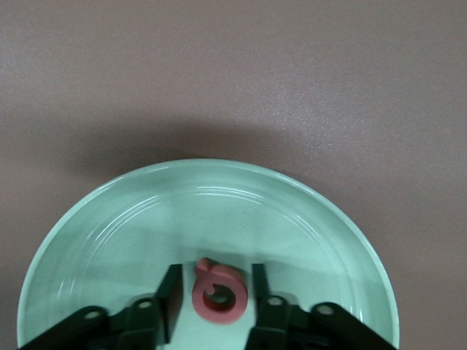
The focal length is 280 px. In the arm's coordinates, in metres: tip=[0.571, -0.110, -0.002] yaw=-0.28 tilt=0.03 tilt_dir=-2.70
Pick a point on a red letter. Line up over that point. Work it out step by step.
Red letter: at (200, 297)
Spot straight below the gripper: (216, 278)
Error right in the image ≈ -0.007 m
Error up in the image ≈ -0.001 m
Image right, in the arm's axes = (cos(yaw), sin(yaw)) = (cos(-0.28), sin(-0.28)) = (0.961, -0.276)
Image up, in the arm's axes = (-sin(yaw), cos(yaw)) = (0.276, 0.961)
Move = error right × image right + error up × image up = -0.007 × (0.961, -0.276) + (-0.001) × (0.276, 0.961) = (-0.007, 0.001) m
Target = tip + move = (0.571, -0.110) + (-0.007, 0.001) = (0.564, -0.109) m
Distance to move = √((-0.007)² + 0.001²) = 0.007 m
Already lined up (within 0.02 m)? 0.007 < 0.02, so yes
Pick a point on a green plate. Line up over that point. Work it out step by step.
Green plate: at (220, 197)
Spot straight below the gripper: (216, 278)
Error right in the image ≈ 0.003 m
Error up in the image ≈ 0.049 m
Image right, in the arm's axes = (cos(yaw), sin(yaw)) = (cos(-0.28), sin(-0.28)) = (0.961, -0.276)
Image up, in the arm's axes = (-sin(yaw), cos(yaw)) = (0.276, 0.961)
Move = error right × image right + error up × image up = 0.003 × (0.961, -0.276) + 0.049 × (0.276, 0.961) = (0.016, 0.046) m
Target = tip + move = (0.571, -0.110) + (0.016, 0.046) = (0.587, -0.064) m
Distance to move = √(0.016² + 0.046²) = 0.049 m
Already lined up (within 0.02 m)? 0.049 ≥ 0.02, so no
